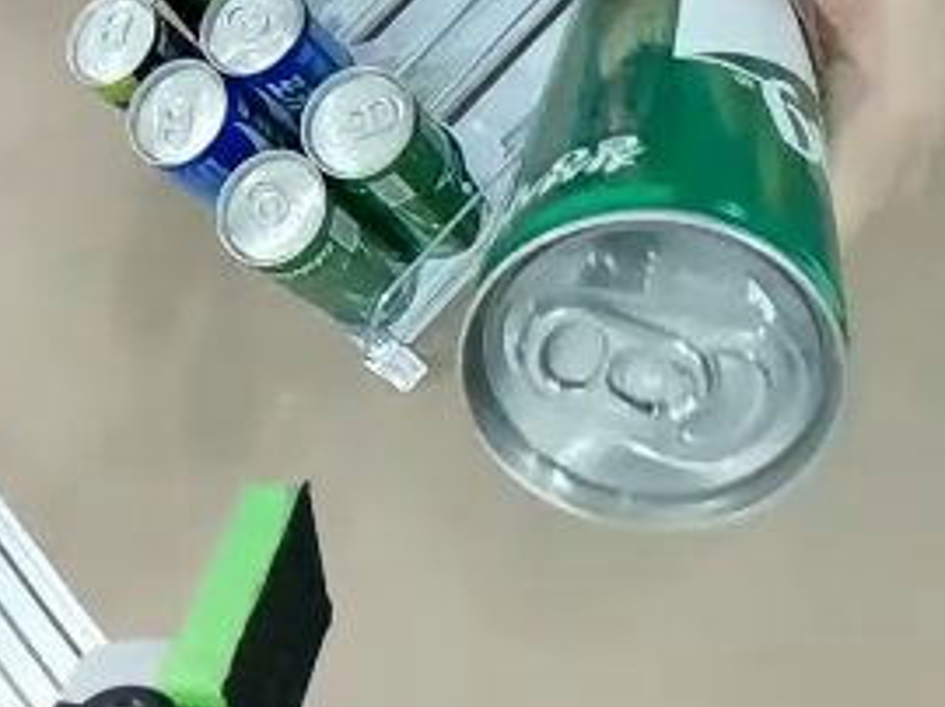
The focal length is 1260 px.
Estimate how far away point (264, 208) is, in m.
0.522
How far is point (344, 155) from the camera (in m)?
0.528
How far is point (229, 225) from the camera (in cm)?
52.4
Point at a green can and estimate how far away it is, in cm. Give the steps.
Position in the image: (376, 141)
Edges: (357, 202), (436, 123)
Apparent span = √((436 − 357)² + (202 − 123)²) = 112 px
Real span ≈ 4.9 cm
Distance from the camera = focal length × real span ÷ apparent span = 1260 × 4.9 ÷ 112 = 55.1 cm
